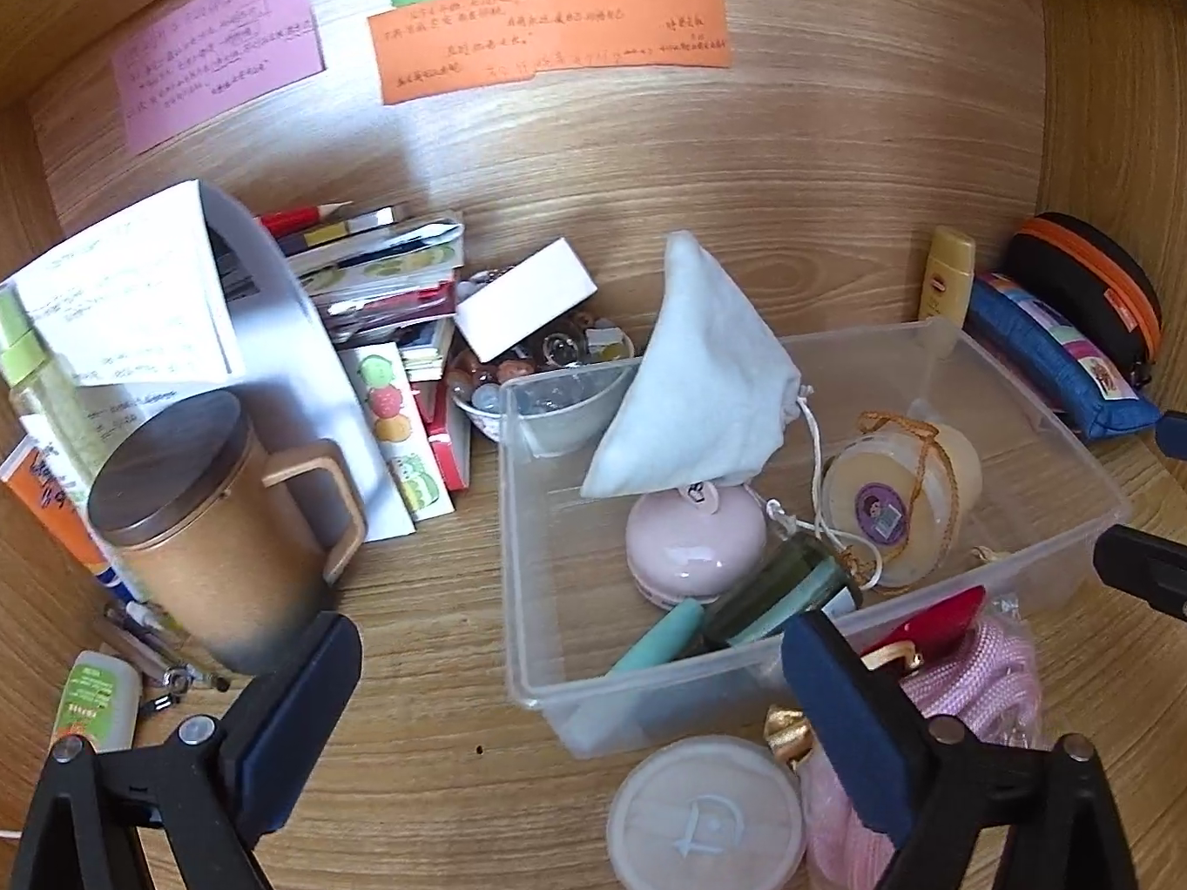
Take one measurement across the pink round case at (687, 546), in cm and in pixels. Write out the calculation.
Actual size: about 6.2 cm
Opposite edges: (626, 559), (768, 529)
Size in pixels = sqrt((768 - 626)^2 + (559 - 529)^2) = 145 px
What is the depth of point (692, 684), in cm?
14.4
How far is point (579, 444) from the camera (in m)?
0.290
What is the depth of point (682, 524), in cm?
21.4
